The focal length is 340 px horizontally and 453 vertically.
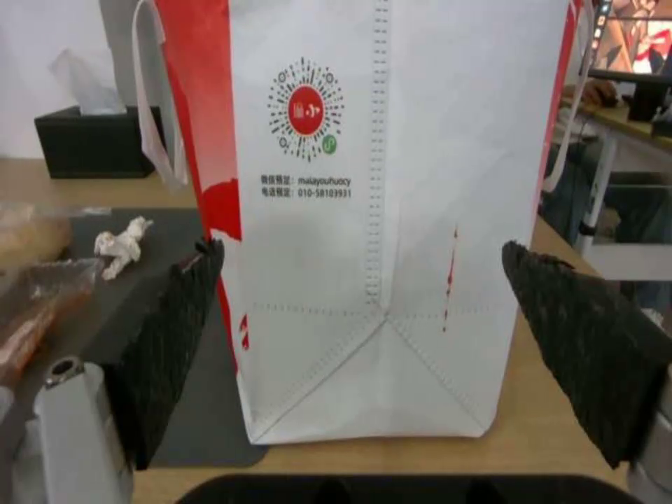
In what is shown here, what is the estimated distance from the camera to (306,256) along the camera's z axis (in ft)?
0.740

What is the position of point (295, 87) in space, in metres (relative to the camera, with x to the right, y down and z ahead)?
(-0.025, -0.074, 0.200)

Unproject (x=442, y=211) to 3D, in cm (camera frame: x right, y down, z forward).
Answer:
(6.7, -2.0, 21.7)

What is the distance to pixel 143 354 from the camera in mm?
76

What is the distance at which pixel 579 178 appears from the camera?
1323 mm

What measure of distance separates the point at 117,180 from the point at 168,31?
0.602 metres

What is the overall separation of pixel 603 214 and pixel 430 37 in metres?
1.441

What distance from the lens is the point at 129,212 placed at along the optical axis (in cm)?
58.8

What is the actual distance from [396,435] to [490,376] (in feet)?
0.267

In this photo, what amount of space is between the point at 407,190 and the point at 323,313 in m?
0.084

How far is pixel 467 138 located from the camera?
0.672ft

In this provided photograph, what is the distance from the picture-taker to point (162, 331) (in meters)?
0.084

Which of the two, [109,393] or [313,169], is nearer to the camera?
[109,393]

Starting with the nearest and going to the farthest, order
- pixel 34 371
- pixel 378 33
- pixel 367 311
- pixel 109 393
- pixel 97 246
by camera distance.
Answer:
1. pixel 109 393
2. pixel 378 33
3. pixel 367 311
4. pixel 34 371
5. pixel 97 246

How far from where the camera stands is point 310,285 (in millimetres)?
231

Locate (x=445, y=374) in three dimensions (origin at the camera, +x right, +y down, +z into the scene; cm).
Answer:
(8.0, 6.7, 25.4)

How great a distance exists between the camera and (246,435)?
28.3 centimetres

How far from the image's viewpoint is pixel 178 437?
0.915 feet

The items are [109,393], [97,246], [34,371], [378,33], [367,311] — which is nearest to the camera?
[109,393]

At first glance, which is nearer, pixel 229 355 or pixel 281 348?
pixel 281 348

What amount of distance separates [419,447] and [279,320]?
5.54 inches

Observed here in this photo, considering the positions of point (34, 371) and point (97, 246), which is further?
point (97, 246)

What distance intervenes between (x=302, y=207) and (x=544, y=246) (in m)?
0.450
